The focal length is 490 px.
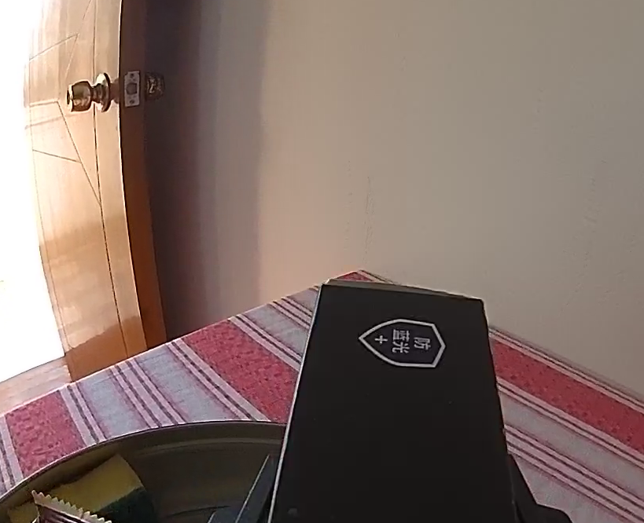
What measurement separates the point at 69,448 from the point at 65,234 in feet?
2.90

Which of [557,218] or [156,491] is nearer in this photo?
[156,491]

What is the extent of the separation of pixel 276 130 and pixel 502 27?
336mm

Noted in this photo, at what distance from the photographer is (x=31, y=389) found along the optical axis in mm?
1578

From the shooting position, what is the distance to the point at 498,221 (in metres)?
0.43

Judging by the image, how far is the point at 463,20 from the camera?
0.40m

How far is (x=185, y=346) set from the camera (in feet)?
1.34

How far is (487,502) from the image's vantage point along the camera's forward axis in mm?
81

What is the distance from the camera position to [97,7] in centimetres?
67.0

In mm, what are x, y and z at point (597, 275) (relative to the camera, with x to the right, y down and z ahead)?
(230, 5, 361)

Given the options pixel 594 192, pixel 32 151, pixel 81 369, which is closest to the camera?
pixel 594 192

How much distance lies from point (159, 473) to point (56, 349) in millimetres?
1904

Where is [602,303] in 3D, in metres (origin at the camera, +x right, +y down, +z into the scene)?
(0.237, 0.029, 0.361)

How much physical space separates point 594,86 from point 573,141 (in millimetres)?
51

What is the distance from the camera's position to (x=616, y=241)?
0.34 m

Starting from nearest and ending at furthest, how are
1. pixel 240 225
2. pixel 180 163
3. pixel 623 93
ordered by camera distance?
pixel 623 93
pixel 240 225
pixel 180 163

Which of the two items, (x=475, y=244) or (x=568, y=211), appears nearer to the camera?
(x=568, y=211)

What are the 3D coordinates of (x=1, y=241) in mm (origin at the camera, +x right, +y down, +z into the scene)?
(-1623, -169, 2063)

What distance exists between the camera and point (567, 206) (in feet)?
1.21

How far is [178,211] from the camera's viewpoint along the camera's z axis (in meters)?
0.87

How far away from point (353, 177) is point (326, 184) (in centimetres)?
4.6

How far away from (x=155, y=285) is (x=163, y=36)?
1.460 feet
